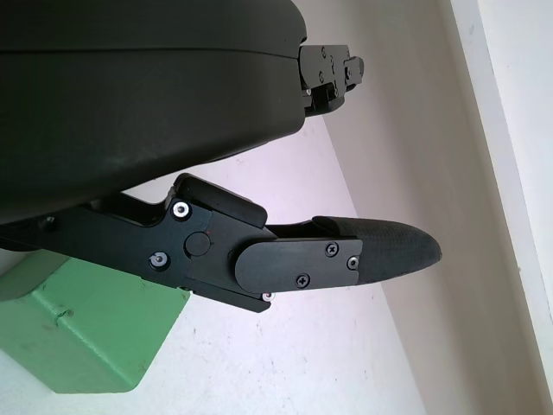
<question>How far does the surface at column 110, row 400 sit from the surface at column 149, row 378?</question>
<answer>Straight line: 0.8 inches.</answer>
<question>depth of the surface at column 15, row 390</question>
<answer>Depth: 4.4 inches.</answer>
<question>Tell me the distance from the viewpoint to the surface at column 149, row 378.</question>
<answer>Roughly 6.0 inches from the viewpoint.</answer>
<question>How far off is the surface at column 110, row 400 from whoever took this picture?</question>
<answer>Depth: 5.4 inches.</answer>
